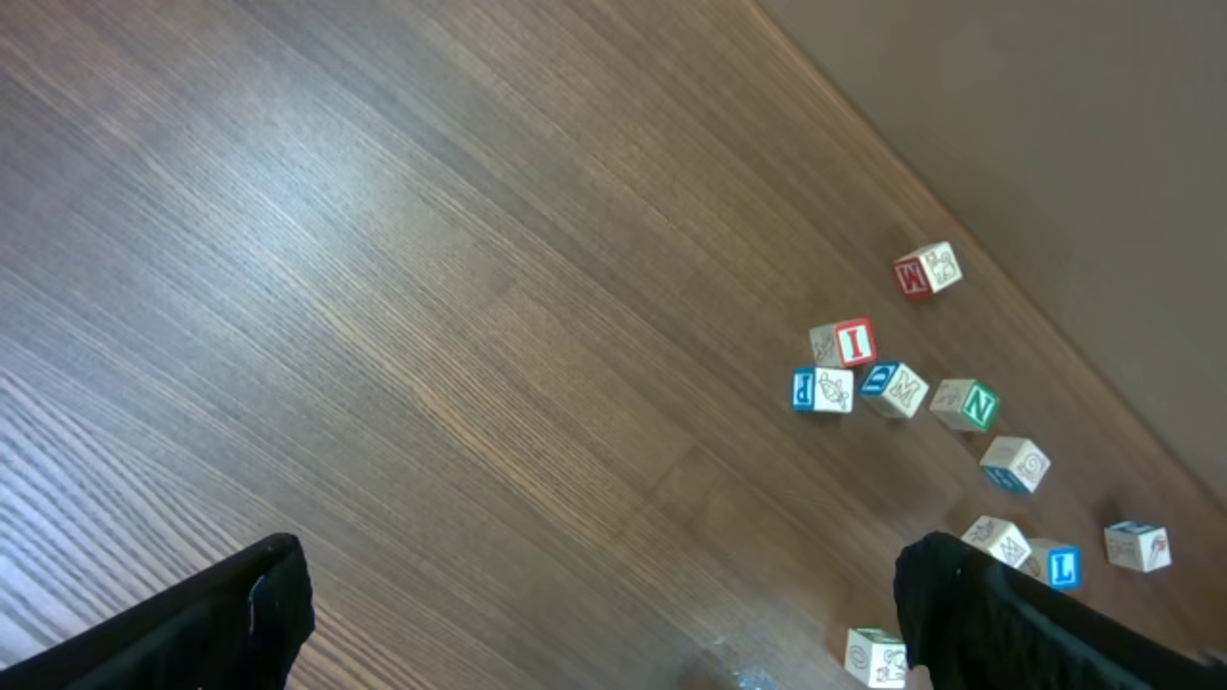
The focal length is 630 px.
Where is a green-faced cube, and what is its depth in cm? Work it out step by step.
Location: (965, 405)
Endpoints: (953, 429), (976, 382)
Size in the image = sqrt((976 - 953)^2 + (429 - 382)^2) = 52 px
True size ≈ 4.1 cm
Depth = focal length * true size / size in the image = 630 * 4.1 / 52 = 49.7 cm
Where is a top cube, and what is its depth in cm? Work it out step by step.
Location: (926, 269)
Endpoints: (917, 250), (937, 291)
Size in the image = sqrt((937 - 917)^2 + (291 - 250)^2) = 46 px
True size ≈ 3.4 cm
Depth = focal length * true size / size in the image = 630 * 3.4 / 46 = 46.6 cm
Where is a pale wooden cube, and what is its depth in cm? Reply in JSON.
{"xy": [994, 535], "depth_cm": 46.9}
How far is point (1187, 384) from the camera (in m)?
0.493
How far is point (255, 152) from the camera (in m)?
0.373
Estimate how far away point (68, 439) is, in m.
0.337
